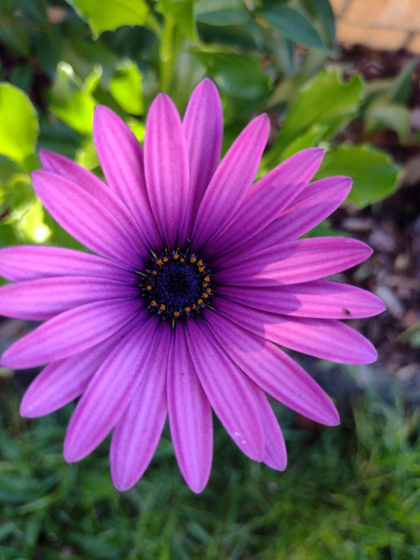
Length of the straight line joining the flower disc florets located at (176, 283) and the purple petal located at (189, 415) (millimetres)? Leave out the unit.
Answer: 30
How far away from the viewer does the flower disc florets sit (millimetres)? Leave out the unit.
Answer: 154
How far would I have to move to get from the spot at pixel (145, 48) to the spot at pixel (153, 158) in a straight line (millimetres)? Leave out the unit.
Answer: 67
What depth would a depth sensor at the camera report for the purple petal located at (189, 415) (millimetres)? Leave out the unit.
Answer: 134
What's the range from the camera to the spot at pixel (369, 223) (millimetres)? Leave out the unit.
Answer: 229
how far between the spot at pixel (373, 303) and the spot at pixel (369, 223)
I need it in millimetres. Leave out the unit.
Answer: 103
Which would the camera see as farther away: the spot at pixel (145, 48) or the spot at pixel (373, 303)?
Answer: spot at pixel (145, 48)
